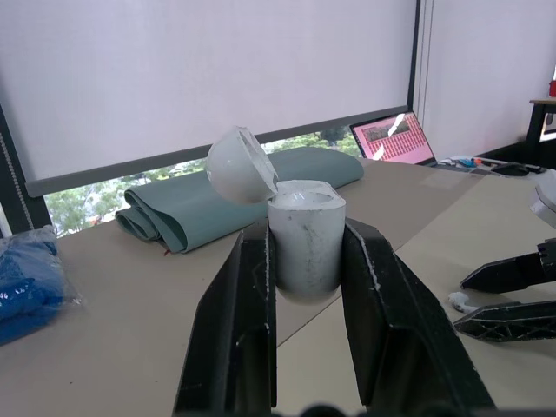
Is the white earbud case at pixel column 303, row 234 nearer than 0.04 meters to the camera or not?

No

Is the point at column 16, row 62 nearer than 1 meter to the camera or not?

Yes

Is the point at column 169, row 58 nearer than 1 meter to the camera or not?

Yes

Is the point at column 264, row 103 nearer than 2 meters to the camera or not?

Yes

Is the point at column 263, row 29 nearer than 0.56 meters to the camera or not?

No

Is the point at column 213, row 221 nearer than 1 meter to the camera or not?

Yes

